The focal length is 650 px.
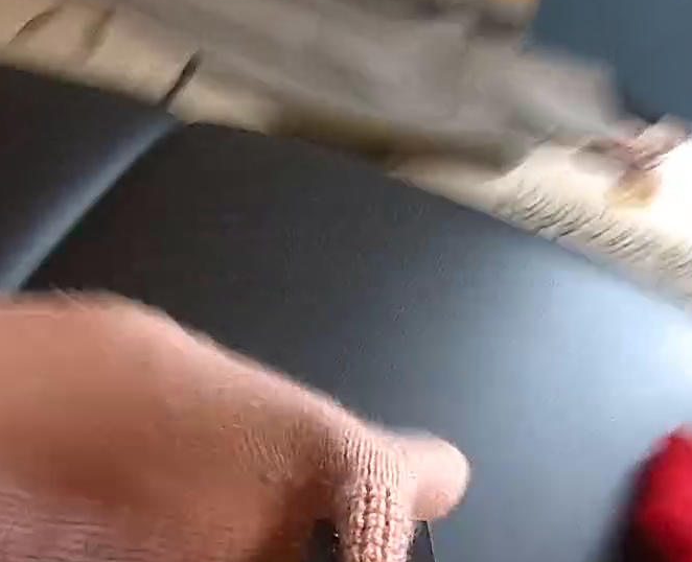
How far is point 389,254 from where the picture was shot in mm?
341

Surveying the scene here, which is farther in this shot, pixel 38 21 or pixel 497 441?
pixel 38 21

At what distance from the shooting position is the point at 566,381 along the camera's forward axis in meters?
0.30

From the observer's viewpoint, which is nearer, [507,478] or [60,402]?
[60,402]

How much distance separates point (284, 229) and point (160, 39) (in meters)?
0.43

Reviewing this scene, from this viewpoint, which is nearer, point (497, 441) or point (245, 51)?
point (497, 441)

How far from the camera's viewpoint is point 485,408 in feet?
0.92

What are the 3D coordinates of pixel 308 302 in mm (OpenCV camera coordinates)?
(-17, 10, 304)

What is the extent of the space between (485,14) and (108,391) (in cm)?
74.5

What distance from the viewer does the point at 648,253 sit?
63.2 cm

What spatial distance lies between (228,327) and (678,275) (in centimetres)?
54.1

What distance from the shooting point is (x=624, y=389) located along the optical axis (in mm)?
311

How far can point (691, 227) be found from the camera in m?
0.64

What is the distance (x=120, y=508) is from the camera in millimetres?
143

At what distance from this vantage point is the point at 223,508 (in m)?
0.14

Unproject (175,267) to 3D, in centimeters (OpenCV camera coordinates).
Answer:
(-8.1, -0.7, 30.0)

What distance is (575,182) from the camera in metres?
0.64

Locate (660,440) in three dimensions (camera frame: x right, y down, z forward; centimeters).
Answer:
(16.0, 7.7, 29.2)

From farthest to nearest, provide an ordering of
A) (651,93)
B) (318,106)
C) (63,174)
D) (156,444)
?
(651,93) → (318,106) → (63,174) → (156,444)

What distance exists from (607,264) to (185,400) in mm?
320

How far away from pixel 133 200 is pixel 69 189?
0.04 m

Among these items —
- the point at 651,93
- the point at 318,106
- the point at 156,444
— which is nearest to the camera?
the point at 156,444

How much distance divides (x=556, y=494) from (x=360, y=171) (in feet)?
0.73
